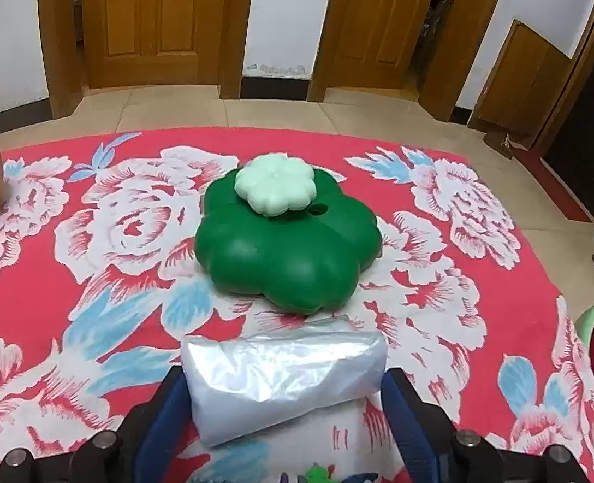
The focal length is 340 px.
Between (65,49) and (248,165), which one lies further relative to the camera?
(65,49)

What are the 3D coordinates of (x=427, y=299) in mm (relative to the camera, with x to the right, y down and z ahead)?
(72, 31, 174)

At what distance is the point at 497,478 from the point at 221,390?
0.085 meters

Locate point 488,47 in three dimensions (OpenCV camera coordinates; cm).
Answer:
(117.2, -125.0, 158.3)

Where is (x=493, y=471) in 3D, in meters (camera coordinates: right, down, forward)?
(0.046, 0.051, 0.054)

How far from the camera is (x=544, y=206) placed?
1.547 m

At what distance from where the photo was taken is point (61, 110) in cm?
131.1

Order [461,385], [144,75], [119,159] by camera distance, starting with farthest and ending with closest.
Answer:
[144,75] > [119,159] > [461,385]

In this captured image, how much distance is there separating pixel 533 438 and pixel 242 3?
5.465ft

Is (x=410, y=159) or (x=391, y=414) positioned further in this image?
(x=410, y=159)

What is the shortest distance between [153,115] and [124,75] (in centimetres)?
49.9

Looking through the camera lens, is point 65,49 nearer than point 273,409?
No

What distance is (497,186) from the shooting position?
1517mm

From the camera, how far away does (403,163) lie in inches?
10.91

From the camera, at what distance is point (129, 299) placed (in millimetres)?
143

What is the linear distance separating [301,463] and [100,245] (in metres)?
0.149

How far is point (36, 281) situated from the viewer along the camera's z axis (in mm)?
138

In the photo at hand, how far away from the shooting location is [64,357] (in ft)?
0.379

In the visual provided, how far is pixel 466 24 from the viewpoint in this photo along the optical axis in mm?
1533

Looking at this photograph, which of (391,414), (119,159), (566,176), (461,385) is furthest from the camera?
(566,176)

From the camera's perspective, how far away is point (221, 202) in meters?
0.162

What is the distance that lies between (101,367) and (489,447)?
0.471 ft

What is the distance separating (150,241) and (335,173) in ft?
0.456
